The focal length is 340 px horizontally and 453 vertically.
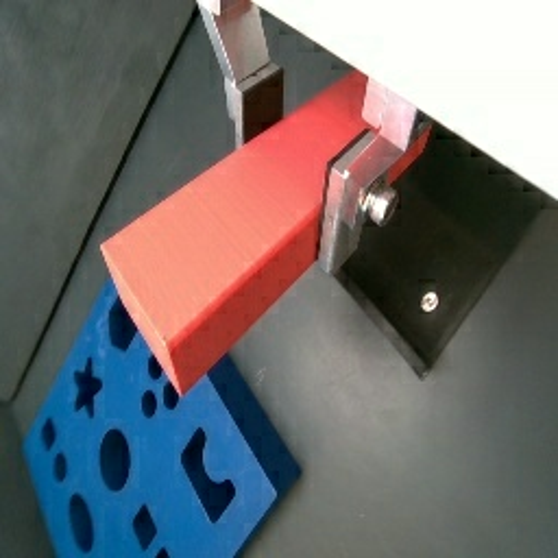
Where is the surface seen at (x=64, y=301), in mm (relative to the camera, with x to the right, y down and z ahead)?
(-280, 21, 455)

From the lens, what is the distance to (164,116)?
0.403 m

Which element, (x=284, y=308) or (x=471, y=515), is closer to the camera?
(x=471, y=515)

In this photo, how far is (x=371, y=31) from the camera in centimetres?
7.4

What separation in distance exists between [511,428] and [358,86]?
19.9 centimetres

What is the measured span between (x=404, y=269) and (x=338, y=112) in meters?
0.134

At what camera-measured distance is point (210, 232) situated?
0.120m

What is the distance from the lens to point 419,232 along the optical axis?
0.852 feet

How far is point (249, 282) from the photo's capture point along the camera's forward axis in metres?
0.114

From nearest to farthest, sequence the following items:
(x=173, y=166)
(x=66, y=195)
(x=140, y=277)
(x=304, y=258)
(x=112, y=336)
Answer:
(x=140, y=277) < (x=304, y=258) < (x=112, y=336) < (x=173, y=166) < (x=66, y=195)

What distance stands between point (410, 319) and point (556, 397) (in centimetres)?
9.6

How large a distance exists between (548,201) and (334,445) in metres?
0.204

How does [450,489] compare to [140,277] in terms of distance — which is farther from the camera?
[450,489]

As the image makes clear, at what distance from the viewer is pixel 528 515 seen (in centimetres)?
22.1

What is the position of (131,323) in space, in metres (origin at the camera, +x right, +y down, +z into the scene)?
(-0.151, 0.034, 0.365)

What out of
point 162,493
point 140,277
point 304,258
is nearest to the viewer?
point 140,277

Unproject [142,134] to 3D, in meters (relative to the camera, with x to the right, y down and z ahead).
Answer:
(-0.159, -0.136, 0.416)

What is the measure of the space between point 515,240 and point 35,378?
55.8 cm

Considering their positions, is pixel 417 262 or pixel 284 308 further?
pixel 284 308

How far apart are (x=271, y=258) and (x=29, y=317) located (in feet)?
1.536

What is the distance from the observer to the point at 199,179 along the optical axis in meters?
0.134

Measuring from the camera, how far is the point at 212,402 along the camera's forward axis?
0.278m

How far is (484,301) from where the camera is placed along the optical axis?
243mm
